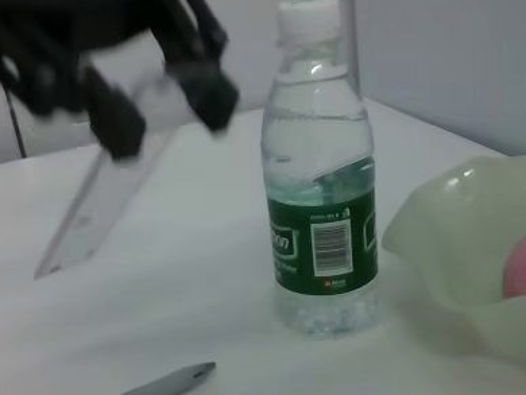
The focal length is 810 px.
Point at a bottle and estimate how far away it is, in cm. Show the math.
Pixel: (317, 135)
Edges: (263, 170), (374, 164)
Apparent size = sqrt((374 - 263)^2 + (170 - 164)^2) = 111 px
Actual size: about 5.8 cm
Distance = focal length * actual size / apparent size = 810 * 5.8 / 111 = 42.3 cm
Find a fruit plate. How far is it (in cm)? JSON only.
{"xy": [459, 225], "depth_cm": 49.2}
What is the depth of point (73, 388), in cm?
43.1
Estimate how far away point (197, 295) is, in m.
0.51
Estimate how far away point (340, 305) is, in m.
0.45
